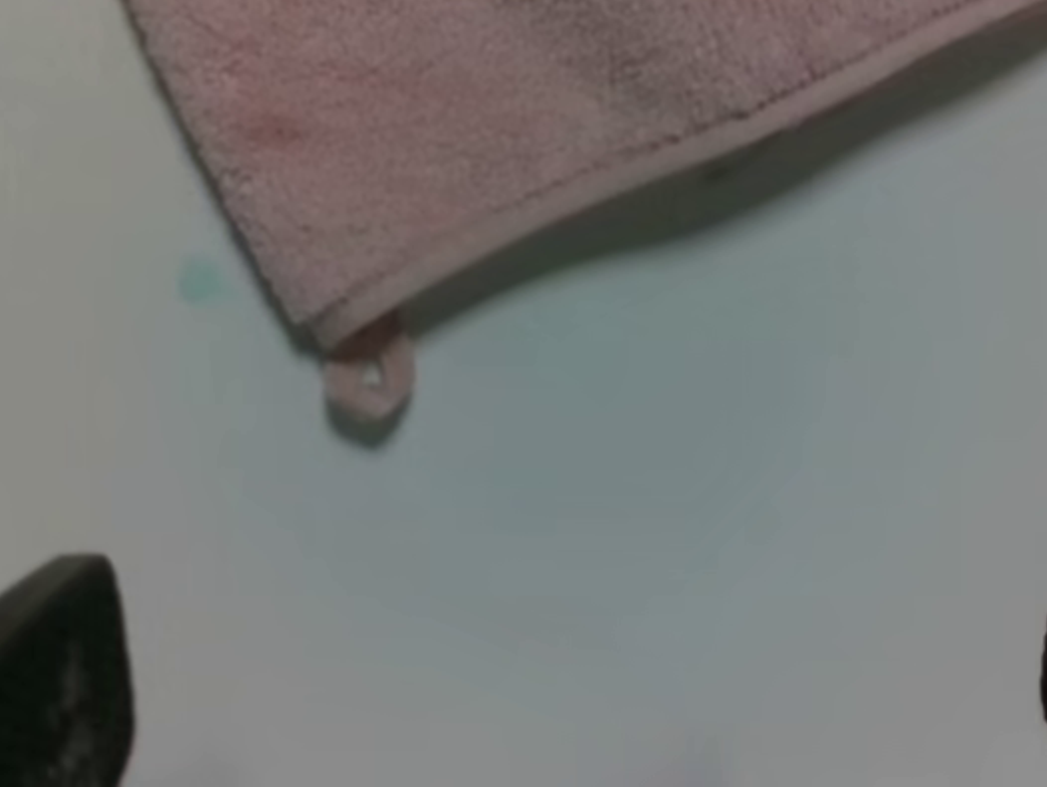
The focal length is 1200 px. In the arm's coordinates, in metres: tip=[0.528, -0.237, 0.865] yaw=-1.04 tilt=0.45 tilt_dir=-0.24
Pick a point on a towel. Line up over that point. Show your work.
Towel: pixel (430, 40)
Spot straight below the gripper: (370, 423)
Offset right in the picture: about 0.012 m
Offset up in the picture: about 0.075 m
Picture right, in the arm's axes = (cos(yaw), sin(yaw)) = (cos(-1.04), sin(-1.04)) = (0.506, -0.862)
Picture up, in the arm's axes = (-sin(yaw), cos(yaw)) = (0.862, 0.506)
Move = offset right * picture right + offset up * picture up = 0.012 * (0.506, -0.862) + 0.075 * (0.862, 0.506) = (0.071, 0.028) m
New position = tip + move = (0.528, -0.237) + (0.071, 0.028) = (0.599, -0.209) m
Distance to move = sqrt(0.071^2 + 0.028^2) = 0.076 m
Lined up before the move (within 0.02 m)? 0.076 >= 0.02, so no
